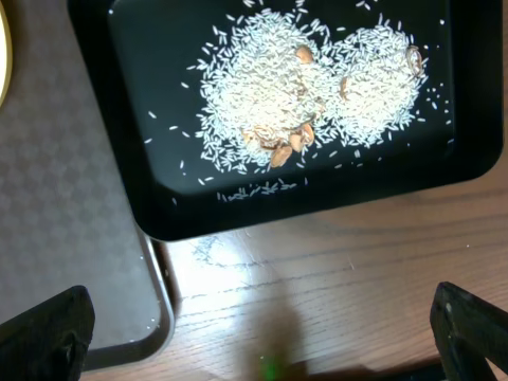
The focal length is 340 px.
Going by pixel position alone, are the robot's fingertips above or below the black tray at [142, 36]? Below
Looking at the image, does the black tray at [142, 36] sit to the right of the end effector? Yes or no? No
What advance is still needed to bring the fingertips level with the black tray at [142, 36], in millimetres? 202 mm
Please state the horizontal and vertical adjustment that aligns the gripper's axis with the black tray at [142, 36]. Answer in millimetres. Left 84 mm, then up 69 mm
